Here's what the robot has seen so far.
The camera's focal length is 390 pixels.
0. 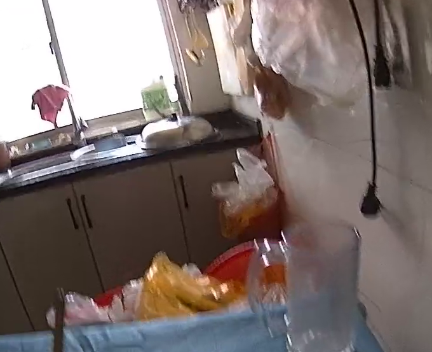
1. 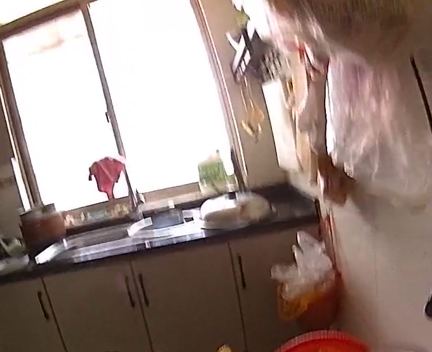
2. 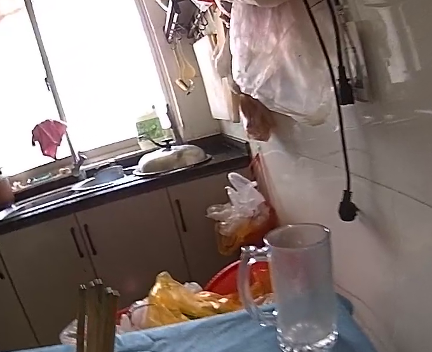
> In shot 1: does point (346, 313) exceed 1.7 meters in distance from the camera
No.
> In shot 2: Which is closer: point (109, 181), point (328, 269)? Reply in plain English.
Of the two, point (109, 181) and point (328, 269), the one nearest the camera is point (328, 269).
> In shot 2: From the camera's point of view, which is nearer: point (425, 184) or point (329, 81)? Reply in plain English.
Between point (425, 184) and point (329, 81), the one closer to the camera is point (425, 184).
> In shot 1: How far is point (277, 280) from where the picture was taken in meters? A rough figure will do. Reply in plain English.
Seen from the camera, point (277, 280) lies at a depth of 1.2 meters.
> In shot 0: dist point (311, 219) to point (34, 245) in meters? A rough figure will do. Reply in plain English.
The actual distance between point (311, 219) and point (34, 245) is close to 1.1 meters.
